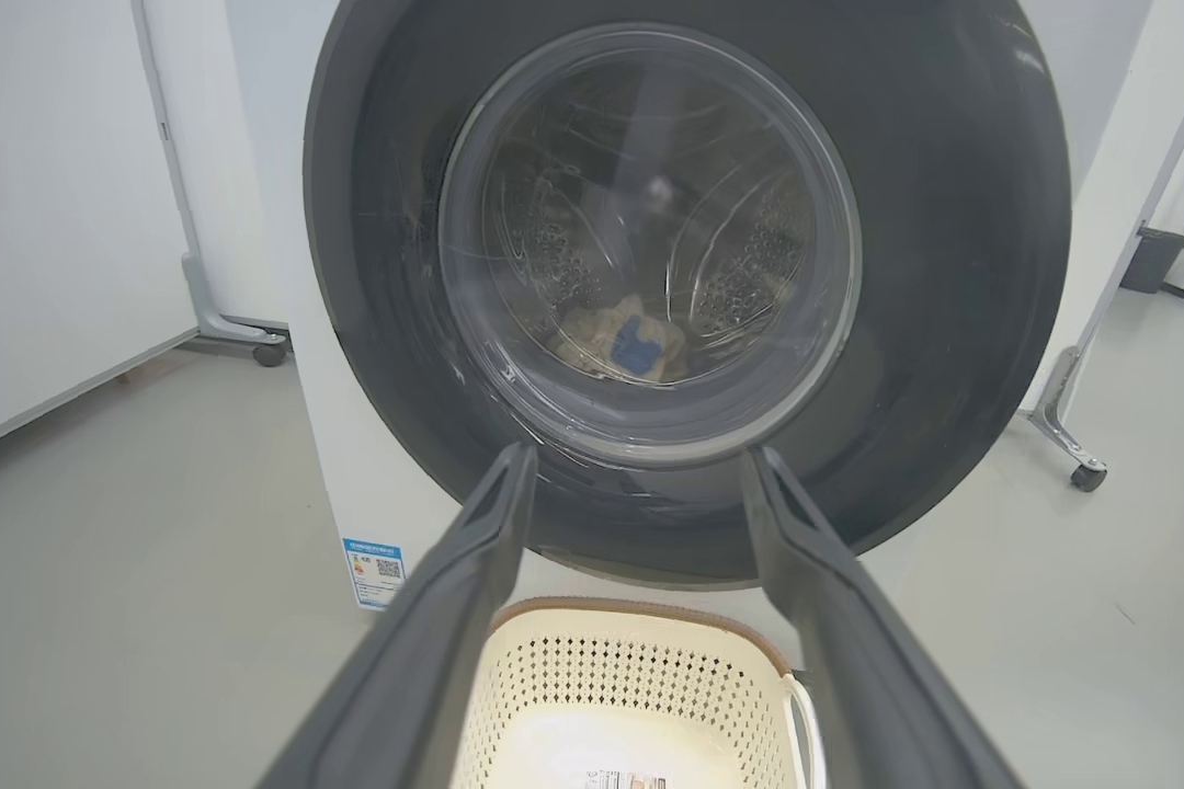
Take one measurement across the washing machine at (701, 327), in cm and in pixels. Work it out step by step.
Real size ≈ 54.6 cm
Opposite edges: (292, 327), (1050, 327)
Size in pixels = 1050 - 292 = 758 px
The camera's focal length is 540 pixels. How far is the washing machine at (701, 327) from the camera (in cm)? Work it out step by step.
Depth = focal length · real size / size in pixels = 540 · 54.6 / 758 = 38.9 cm
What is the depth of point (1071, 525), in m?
0.936
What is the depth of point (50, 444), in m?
0.908
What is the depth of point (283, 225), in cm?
41.1
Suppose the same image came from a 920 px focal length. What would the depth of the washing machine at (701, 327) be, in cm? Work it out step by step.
Depth = focal length · real size / size in pixels = 920 · 54.6 / 758 = 66.3 cm
